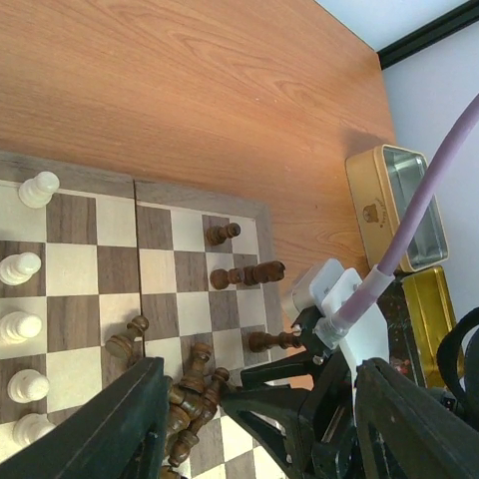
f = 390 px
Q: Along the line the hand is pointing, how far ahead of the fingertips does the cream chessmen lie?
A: around 9.0 centimeters
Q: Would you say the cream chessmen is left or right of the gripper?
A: left
